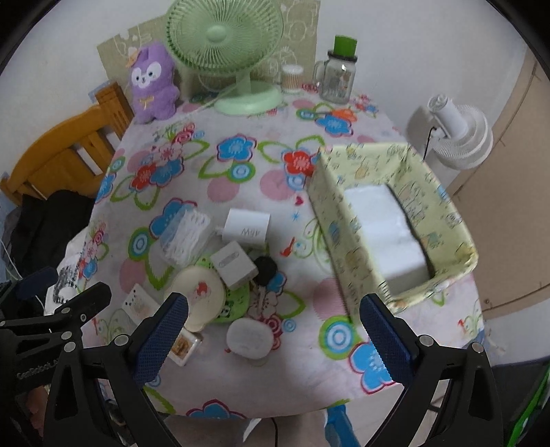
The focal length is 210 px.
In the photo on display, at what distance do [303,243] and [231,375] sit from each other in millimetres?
197

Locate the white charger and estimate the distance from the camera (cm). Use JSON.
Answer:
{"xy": [246, 228], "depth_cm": 26.8}

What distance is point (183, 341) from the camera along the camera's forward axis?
21.1 centimetres

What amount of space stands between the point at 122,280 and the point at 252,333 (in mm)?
217

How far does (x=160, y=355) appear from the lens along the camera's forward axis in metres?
0.07

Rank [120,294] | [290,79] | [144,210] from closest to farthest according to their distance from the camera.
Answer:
[120,294] < [144,210] < [290,79]

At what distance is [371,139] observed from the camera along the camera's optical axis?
1.275 ft

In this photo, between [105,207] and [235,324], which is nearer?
[235,324]

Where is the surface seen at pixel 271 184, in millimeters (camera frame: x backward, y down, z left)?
(-331, -82, 3)

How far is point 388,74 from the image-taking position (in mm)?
469

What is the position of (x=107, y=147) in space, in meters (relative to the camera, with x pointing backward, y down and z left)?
(-0.519, -0.306, 0.576)

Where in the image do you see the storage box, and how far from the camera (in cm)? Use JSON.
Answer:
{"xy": [339, 227], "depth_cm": 21.9}

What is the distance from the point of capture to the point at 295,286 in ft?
0.85

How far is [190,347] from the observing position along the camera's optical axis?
207mm

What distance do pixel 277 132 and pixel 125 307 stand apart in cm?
40.6

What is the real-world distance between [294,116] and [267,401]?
0.52 m

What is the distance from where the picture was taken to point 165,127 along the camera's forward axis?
0.42 meters

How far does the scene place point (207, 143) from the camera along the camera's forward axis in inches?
15.09

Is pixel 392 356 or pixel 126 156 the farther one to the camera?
pixel 126 156
